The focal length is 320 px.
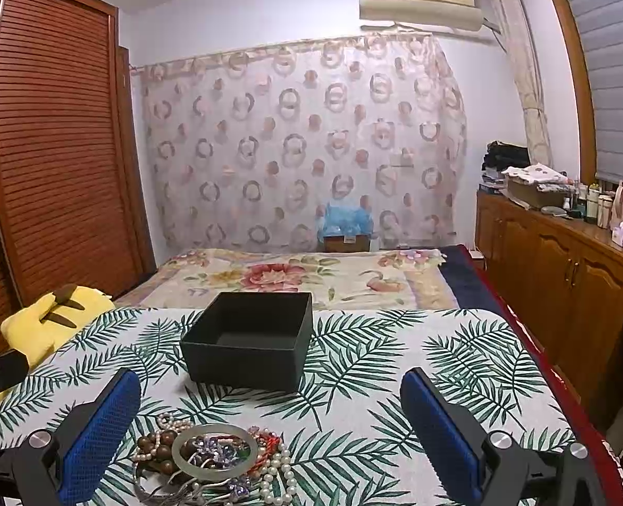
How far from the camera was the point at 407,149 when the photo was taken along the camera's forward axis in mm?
2069

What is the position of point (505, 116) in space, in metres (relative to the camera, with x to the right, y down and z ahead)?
(1.462, -1.025, 1.909)

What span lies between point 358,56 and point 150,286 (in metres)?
1.94

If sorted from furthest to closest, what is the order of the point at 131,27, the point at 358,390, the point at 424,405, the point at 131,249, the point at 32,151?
the point at 131,27 → the point at 131,249 → the point at 32,151 → the point at 358,390 → the point at 424,405

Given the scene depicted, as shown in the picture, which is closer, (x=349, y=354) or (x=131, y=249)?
(x=349, y=354)

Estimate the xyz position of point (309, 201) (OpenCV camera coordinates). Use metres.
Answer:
(-0.007, -0.359, 2.249)

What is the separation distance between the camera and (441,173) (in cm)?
208.2

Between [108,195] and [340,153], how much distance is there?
4.924 ft

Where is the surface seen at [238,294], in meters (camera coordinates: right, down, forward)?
(-0.098, 0.055, 0.422)

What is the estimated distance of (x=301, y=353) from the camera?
1.112 ft

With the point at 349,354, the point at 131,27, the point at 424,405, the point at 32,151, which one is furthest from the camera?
the point at 131,27

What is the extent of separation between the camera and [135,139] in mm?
2076

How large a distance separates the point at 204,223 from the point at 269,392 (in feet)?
7.15

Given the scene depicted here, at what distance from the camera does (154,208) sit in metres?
2.30

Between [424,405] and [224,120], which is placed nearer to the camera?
[424,405]

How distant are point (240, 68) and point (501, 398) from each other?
2.34 metres

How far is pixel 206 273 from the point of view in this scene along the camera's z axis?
4.515 ft

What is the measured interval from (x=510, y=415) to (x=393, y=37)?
233.9 centimetres

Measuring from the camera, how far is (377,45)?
186.9 centimetres

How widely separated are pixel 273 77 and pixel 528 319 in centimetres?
216.8

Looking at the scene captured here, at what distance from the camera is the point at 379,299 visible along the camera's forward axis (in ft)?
3.65

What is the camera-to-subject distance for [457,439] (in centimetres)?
7.0
